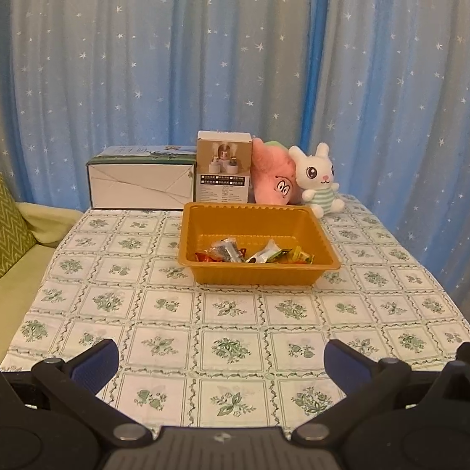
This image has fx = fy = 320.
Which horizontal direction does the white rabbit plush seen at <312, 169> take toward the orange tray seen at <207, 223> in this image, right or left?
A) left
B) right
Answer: A
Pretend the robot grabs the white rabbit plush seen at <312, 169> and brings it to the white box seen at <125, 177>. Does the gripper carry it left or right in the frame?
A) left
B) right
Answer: A
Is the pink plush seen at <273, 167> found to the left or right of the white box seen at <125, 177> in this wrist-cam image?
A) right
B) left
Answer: A
